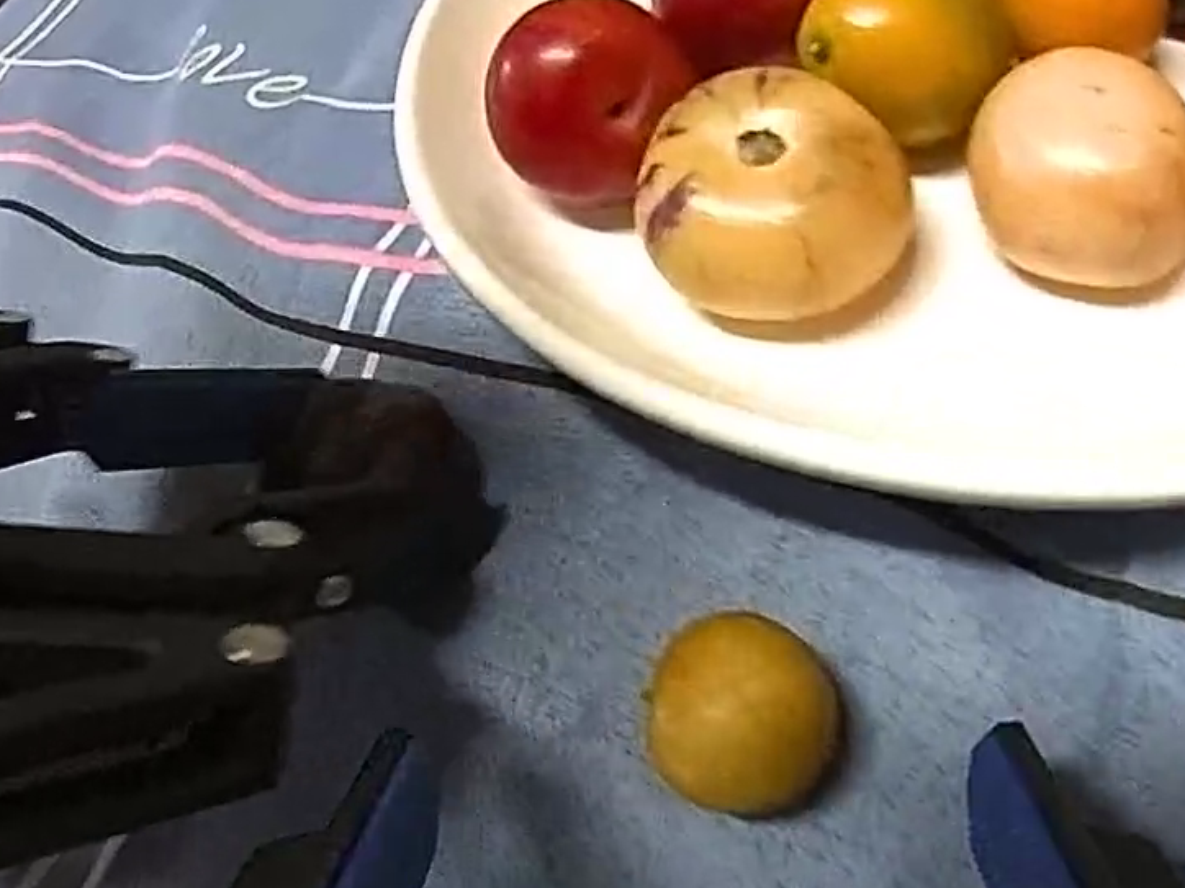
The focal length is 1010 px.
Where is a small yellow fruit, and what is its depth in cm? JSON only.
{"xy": [743, 700], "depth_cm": 12.9}
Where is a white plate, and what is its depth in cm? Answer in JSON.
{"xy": [989, 390], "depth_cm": 15.8}
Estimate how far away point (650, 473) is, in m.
0.17
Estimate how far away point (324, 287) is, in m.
0.22
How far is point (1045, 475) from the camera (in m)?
0.12
